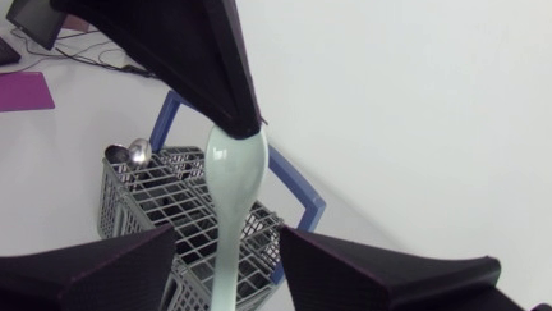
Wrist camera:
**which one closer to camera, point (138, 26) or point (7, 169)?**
point (138, 26)

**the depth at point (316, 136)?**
~80.3 cm

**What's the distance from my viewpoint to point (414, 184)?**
~65.6 cm

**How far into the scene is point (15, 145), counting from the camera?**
~35.8 cm

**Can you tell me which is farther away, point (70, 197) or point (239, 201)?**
point (70, 197)

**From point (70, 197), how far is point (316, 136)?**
~62.5 cm

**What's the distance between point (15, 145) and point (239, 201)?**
~50.3 cm

